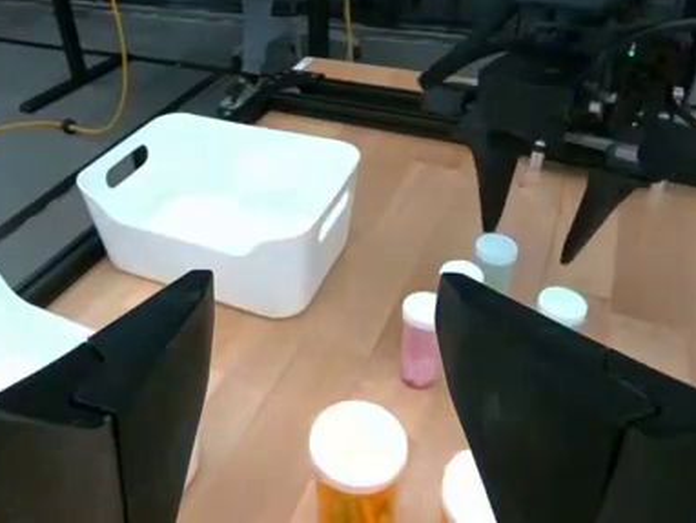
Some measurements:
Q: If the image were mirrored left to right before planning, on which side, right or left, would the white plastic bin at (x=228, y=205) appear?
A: Right.
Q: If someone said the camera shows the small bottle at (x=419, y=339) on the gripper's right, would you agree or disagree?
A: Agree.
